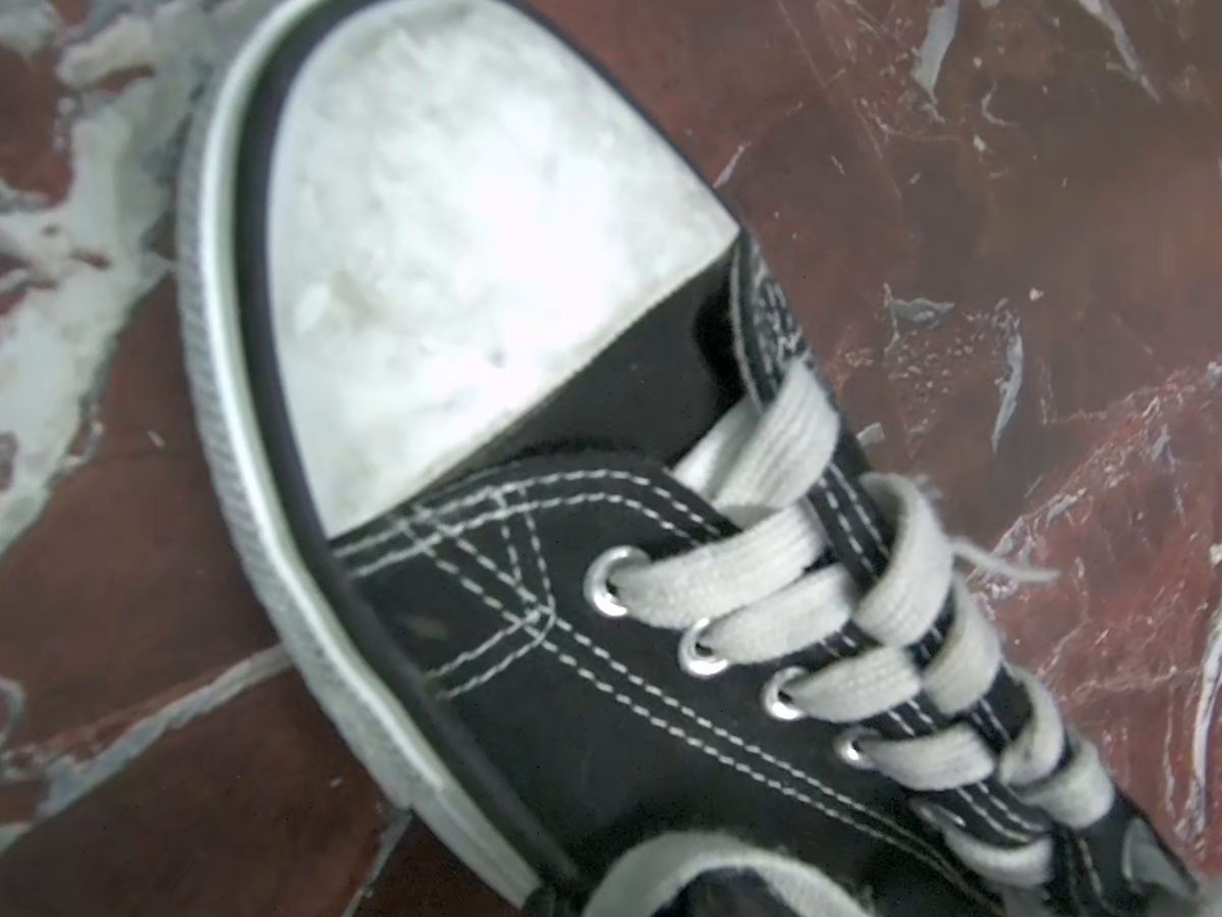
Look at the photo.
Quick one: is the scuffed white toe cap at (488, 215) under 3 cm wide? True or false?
false

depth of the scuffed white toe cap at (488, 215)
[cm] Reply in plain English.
The distance from the camera to the scuffed white toe cap at (488, 215) is 8.0 cm.

